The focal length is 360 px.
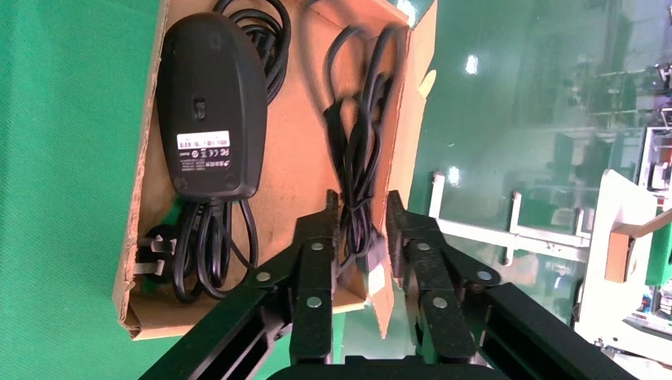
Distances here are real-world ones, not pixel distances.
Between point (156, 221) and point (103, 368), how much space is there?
0.308ft

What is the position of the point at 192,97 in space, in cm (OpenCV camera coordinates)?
(-7.6, -4.9, 19.1)

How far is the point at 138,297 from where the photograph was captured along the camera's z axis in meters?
0.214

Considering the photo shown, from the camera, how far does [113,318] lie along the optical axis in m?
0.215

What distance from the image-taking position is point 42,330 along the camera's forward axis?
0.636 ft

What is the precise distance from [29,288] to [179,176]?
98 mm

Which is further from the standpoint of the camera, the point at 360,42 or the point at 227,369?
the point at 360,42

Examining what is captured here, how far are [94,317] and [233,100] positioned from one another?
152mm

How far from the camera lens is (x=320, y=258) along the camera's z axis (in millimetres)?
107

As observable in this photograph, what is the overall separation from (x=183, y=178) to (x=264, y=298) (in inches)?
5.09

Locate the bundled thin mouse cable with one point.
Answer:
(357, 159)

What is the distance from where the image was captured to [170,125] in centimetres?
19.4

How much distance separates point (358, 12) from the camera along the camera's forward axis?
279 millimetres

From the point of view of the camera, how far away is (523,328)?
0.261 ft

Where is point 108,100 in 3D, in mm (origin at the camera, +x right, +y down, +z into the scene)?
(-131, -51, 205)

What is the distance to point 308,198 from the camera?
0.981 ft

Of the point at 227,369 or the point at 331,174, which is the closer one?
the point at 227,369

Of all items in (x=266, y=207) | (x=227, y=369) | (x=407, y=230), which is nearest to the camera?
(x=227, y=369)
